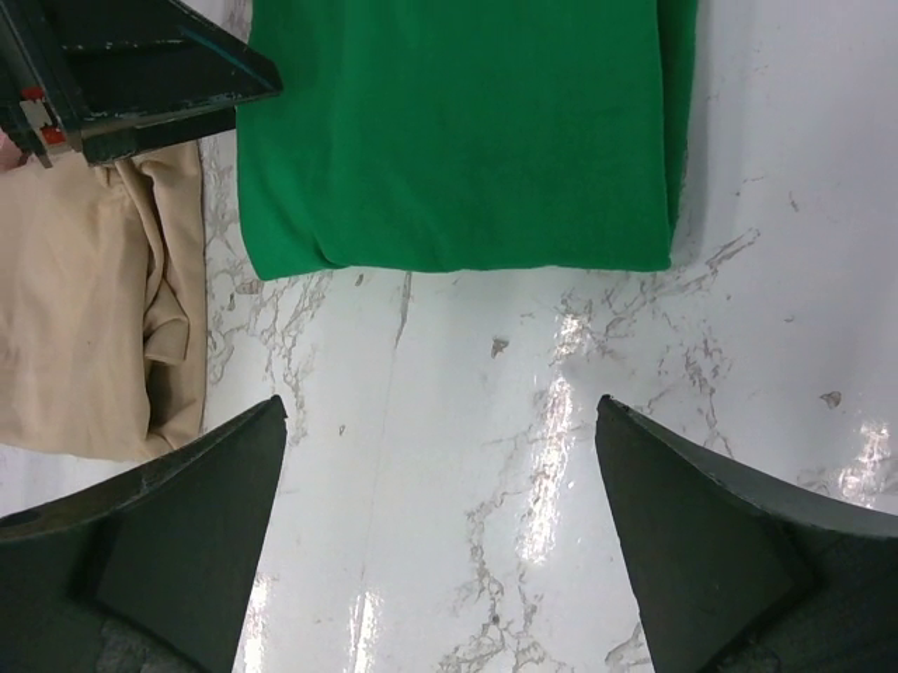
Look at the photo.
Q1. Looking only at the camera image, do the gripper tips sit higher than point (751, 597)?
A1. Yes.

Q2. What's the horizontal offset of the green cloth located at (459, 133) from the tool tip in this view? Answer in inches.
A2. The side-to-side move that centers the gripper on the green cloth is 0.3 inches to the right.

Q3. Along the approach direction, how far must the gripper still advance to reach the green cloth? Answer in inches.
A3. Depth-wise, along the approach, the green cloth lies in front of the fingers by 4.4 inches.

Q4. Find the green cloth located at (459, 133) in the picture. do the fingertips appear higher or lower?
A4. In the picture, the fingertips appear lower than the green cloth located at (459, 133).

